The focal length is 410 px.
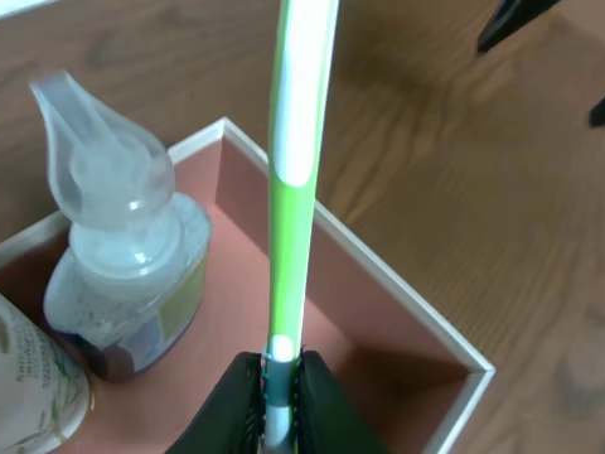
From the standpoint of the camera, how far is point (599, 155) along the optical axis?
44.9 centimetres

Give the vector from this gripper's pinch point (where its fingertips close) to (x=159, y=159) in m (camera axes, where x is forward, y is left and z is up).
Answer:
(0.038, 0.039, 0.056)

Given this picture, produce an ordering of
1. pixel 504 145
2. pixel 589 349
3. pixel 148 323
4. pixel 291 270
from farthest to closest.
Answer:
pixel 504 145, pixel 589 349, pixel 148 323, pixel 291 270

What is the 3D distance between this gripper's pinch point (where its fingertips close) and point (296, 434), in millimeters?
15

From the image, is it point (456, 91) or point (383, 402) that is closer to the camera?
point (383, 402)

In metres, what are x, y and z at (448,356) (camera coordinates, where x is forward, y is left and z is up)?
(0.210, -0.072, -0.064)

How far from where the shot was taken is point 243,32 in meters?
0.416

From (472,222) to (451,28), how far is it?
282mm

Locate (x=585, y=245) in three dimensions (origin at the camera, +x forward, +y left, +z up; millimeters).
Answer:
(380, -249, -16)

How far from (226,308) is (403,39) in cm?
37.5

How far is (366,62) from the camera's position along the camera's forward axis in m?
0.437

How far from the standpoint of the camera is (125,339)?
16.5 cm

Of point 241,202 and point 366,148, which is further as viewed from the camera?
point 366,148

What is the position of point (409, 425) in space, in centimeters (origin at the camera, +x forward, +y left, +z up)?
(22.6, -5.7, -10.7)

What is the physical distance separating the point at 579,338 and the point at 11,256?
1.255 ft

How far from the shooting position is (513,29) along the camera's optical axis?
0.236 meters

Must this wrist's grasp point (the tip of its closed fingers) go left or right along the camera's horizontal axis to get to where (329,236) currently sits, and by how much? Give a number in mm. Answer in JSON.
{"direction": "right", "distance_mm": 23}

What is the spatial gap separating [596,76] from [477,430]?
1.565 ft

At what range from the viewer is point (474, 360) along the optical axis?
0.647 ft

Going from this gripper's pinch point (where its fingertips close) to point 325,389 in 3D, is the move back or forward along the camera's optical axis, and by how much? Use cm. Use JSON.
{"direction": "back", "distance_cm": 2.1}

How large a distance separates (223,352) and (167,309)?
3.54 inches

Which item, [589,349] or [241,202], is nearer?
[241,202]

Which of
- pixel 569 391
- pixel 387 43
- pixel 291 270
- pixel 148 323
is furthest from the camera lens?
pixel 387 43

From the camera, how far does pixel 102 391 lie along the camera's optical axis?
0.226 m

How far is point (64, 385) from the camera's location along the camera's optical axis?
0.170m

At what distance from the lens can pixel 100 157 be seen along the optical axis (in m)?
0.118

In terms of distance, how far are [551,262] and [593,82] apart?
296mm
